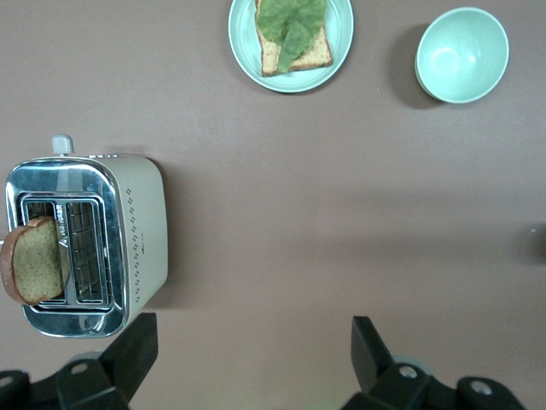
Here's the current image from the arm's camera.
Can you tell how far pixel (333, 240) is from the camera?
60.2cm
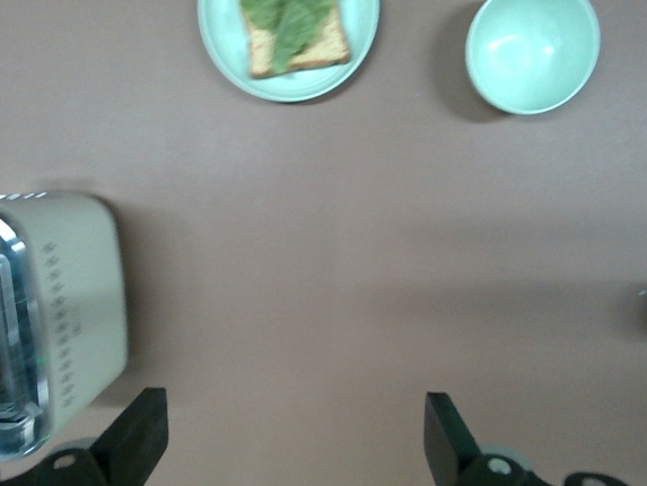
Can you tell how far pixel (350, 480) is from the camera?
60.2cm
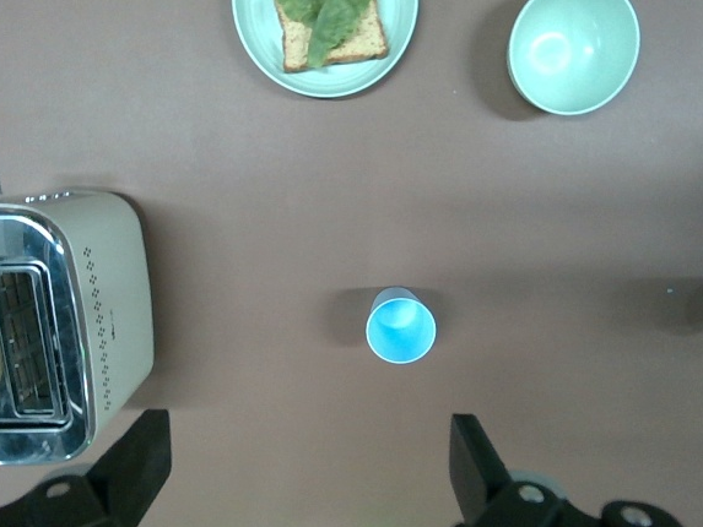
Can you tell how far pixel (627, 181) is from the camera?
58.0cm
